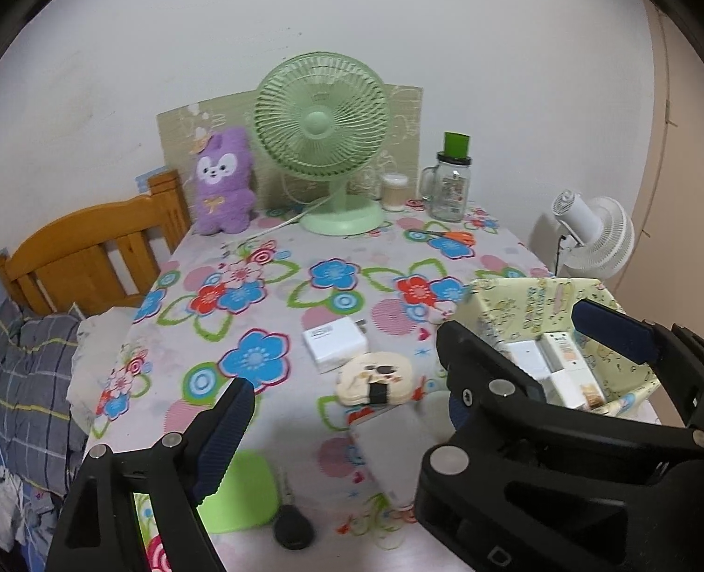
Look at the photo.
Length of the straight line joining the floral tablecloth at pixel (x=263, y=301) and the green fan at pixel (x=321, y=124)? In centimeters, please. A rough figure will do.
My estimate is 26 centimeters.

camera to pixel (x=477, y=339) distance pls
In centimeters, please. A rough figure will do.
The depth is 9 centimeters.

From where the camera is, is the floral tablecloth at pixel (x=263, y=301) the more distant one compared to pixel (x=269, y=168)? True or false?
false

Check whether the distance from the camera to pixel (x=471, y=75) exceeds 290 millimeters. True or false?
true

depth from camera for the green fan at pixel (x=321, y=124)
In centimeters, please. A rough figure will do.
36 centimeters.

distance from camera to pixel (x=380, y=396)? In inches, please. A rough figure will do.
9 inches.

